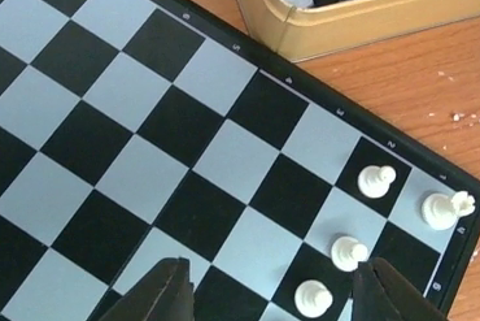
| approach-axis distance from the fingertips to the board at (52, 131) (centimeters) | 14.0 |
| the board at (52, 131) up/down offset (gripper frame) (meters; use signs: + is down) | 0.040 |
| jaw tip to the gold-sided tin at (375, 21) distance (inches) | 7.9 |
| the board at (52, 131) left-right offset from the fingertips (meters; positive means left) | 0.105 |
